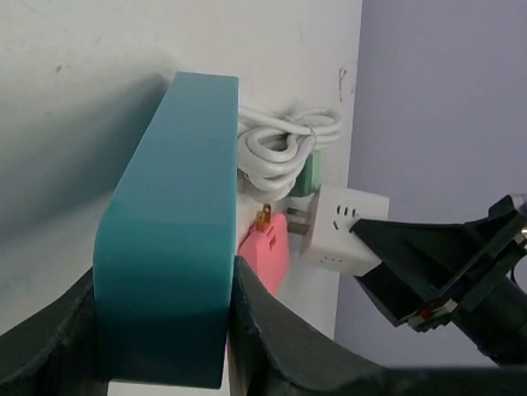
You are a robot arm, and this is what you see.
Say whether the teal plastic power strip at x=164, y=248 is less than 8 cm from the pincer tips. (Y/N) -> Y.
